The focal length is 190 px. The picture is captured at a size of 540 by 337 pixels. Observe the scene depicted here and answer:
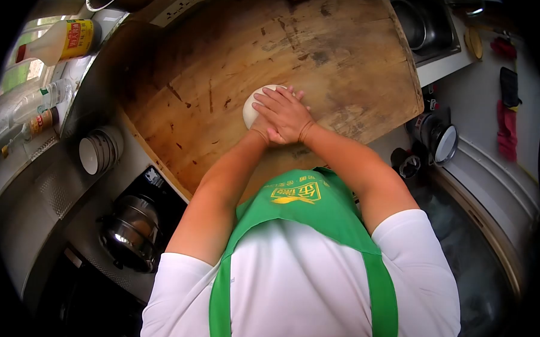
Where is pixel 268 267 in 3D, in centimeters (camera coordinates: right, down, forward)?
(-0.2, 11.2, 18.8)

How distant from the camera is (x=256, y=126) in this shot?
46.7cm

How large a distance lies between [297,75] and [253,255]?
45.3 centimetres

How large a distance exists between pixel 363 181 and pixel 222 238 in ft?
0.777

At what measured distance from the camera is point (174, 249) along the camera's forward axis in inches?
8.83

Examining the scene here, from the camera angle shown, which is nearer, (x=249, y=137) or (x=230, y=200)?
(x=230, y=200)

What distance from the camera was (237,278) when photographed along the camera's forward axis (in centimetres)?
17.9

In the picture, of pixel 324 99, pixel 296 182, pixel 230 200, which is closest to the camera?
pixel 230 200

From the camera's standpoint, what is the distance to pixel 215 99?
0.487 metres

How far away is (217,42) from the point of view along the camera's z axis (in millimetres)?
401

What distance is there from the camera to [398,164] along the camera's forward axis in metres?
1.404

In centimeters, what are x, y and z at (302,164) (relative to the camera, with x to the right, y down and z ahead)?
(10.8, -1.3, 60.5)

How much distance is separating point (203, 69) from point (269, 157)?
335 millimetres

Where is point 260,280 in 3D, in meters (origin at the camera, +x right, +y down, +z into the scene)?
(-0.010, 0.120, 0.173)

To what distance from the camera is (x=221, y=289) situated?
0.171 metres

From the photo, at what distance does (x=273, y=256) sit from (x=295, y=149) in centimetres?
42.3

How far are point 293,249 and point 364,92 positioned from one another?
0.506 metres

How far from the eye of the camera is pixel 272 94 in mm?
427

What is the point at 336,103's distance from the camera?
1.670ft

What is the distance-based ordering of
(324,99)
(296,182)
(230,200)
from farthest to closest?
1. (324,99)
2. (296,182)
3. (230,200)

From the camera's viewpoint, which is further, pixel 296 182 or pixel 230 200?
pixel 296 182

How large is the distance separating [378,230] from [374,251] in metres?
0.040
